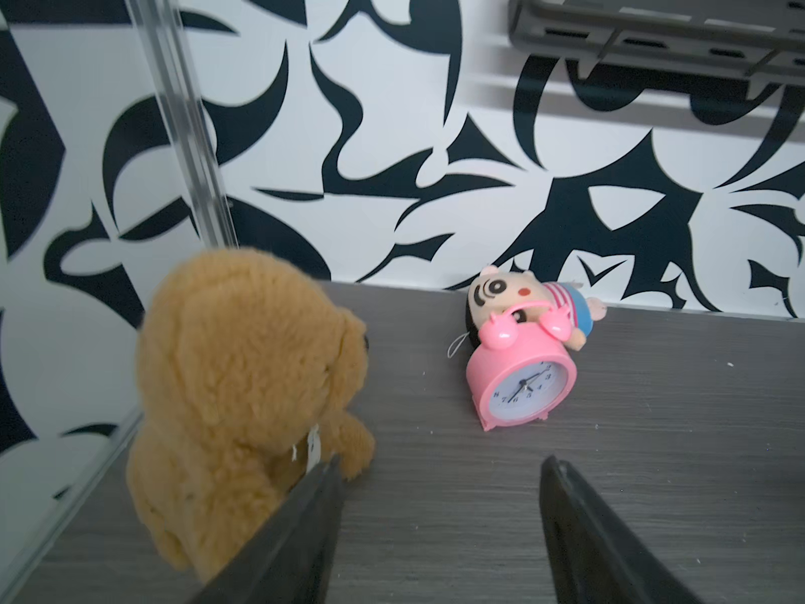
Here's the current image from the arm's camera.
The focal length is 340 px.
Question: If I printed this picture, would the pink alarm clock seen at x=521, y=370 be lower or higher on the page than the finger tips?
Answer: Higher.

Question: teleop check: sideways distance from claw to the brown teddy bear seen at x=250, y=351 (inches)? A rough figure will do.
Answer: 3 inches left.

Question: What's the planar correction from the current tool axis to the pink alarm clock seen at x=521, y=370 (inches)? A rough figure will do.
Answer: 3 inches right, 5 inches down.

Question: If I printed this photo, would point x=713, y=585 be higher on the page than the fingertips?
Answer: No.

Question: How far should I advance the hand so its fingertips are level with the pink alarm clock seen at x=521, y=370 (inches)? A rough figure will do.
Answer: About 7 inches.

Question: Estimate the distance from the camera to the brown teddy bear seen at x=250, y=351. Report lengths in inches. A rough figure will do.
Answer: About 6 inches.

